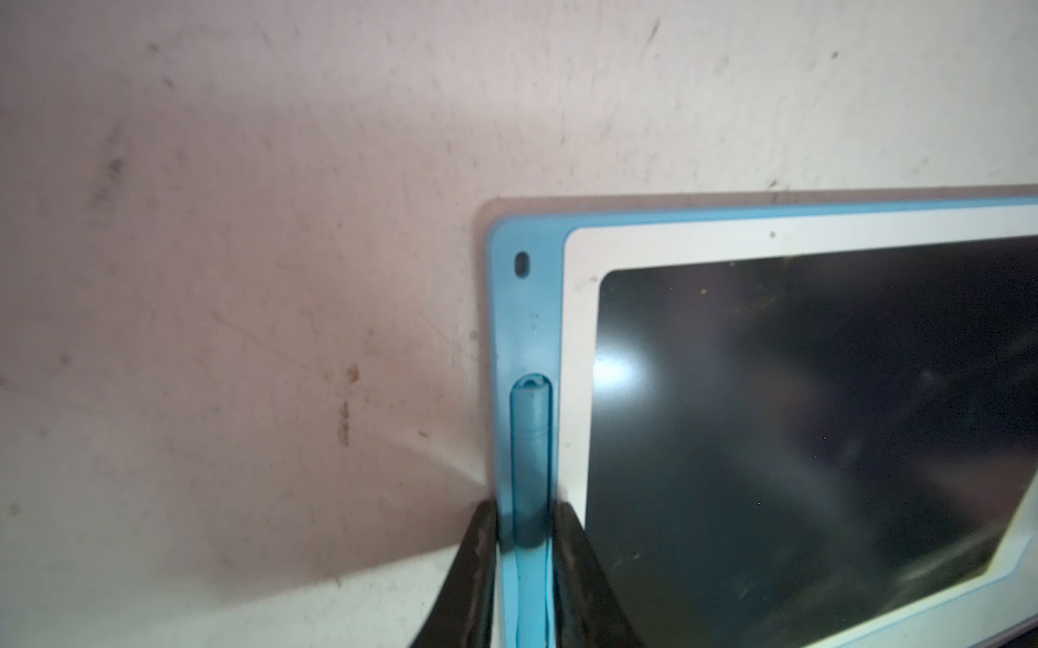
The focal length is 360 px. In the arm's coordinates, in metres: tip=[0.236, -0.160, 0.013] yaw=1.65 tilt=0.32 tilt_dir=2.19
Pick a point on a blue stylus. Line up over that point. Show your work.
Blue stylus: pixel (530, 448)
Spot straight below the gripper: (519, 524)
Error right in the image ≈ 0.002 m
Error up in the image ≈ 0.024 m
Image right, in the arm's axes = (cos(yaw), sin(yaw)) = (cos(1.65), sin(1.65)) = (-0.079, 0.997)
Image up, in the arm's axes = (-sin(yaw), cos(yaw)) = (-0.997, -0.079)
Move = error right × image right + error up × image up = 0.002 × (-0.079, 0.997) + 0.024 × (-0.997, -0.079) = (-0.024, 0.000) m
Target = tip + move = (0.236, -0.160) + (-0.024, 0.000) = (0.212, -0.160) m
Length of the move = √((-0.024)² + 0.000²) = 0.024 m
Lined up before the move (within 0.02 m)? 0.024 ≥ 0.02, so no
